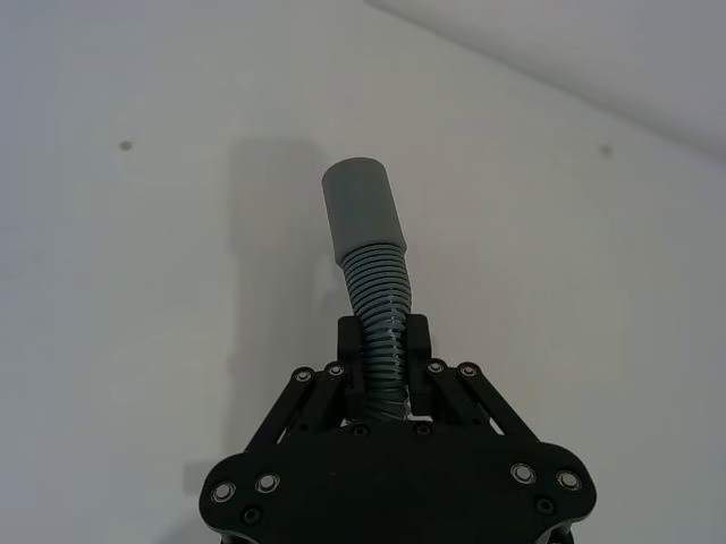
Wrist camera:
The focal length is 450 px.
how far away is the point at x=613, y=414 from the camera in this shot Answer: approximately 20.4 cm
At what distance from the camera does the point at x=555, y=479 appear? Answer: approximately 9.9 cm
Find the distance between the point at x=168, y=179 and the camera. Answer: approximately 20.7 cm
